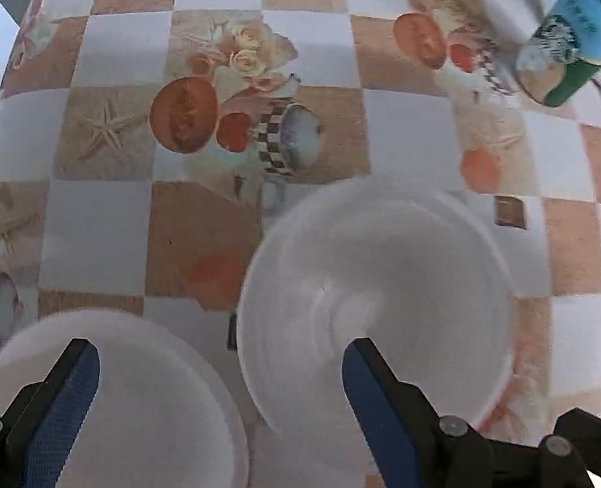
whats closer to the camera the point at x=252, y=365 or the large round white bowl at x=374, y=305
The point at x=252, y=365, it seems.

distance camera the shallower white round plate at x=125, y=437
Close to 0.171 meters.

How far from the point at x=489, y=405 is the shallower white round plate at x=125, y=437?
Close to 0.173 meters.

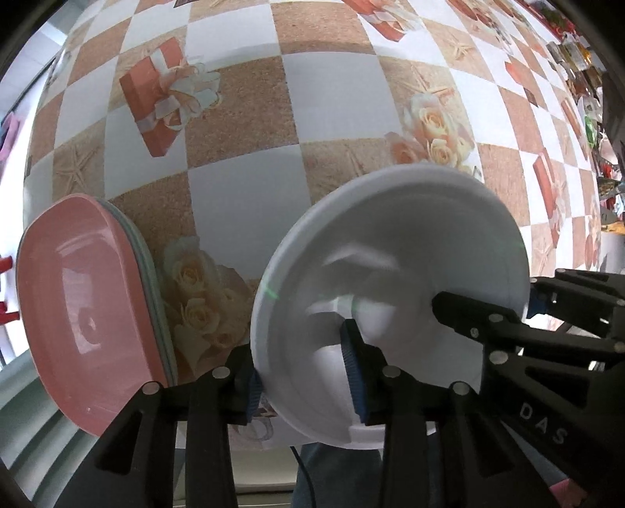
whats closer to the camera the checkered cloth at x=242, y=128 or the white round plate at x=398, y=281
The checkered cloth, it seems.

distance camera the point at x=457, y=161
Close to 0.122 meters.

How far from the point at x=175, y=278 is the white round plate at x=398, y=281?
Close to 0.121 meters.

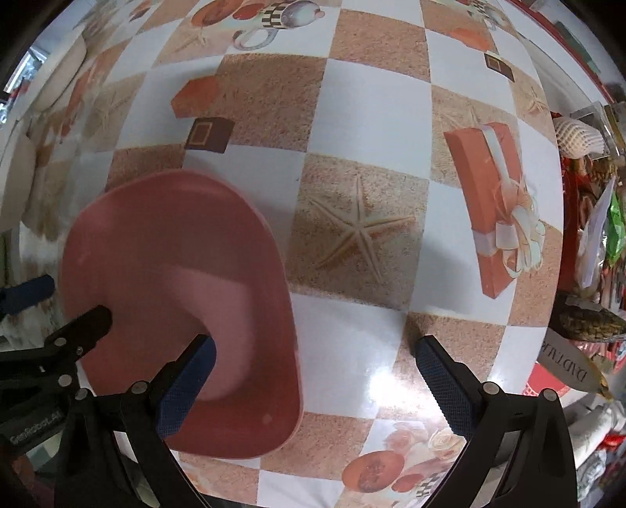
distance camera the point at x=221, y=323
Close to 0.117 meters.

How far from the point at x=428, y=186 is the pink plate at x=176, y=266?
Close to 0.142 meters.

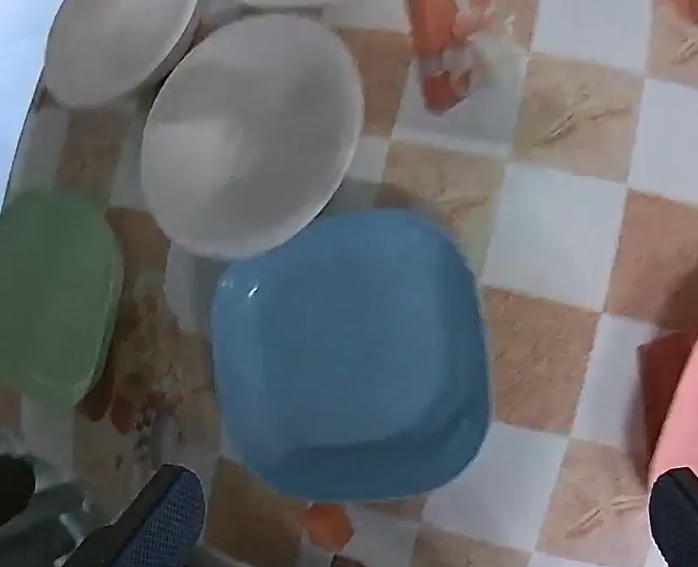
distance camera the blue plate at x=350, y=355
Close to 0.281 meters.

How far from the point at x=41, y=388 is the blue plate at x=350, y=355?
Close to 0.229 meters.

